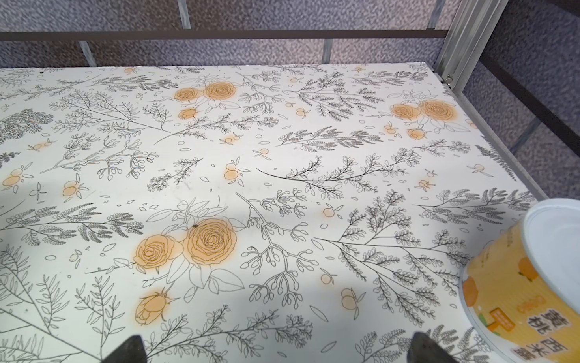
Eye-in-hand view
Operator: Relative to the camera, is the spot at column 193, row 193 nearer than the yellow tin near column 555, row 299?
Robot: no
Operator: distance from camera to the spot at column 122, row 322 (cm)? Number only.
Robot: 15
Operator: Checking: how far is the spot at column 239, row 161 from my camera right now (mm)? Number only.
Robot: 256
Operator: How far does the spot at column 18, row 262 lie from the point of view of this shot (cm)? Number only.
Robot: 17
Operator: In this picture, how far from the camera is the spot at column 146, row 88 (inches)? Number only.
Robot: 13
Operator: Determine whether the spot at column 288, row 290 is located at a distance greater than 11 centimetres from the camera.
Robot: yes
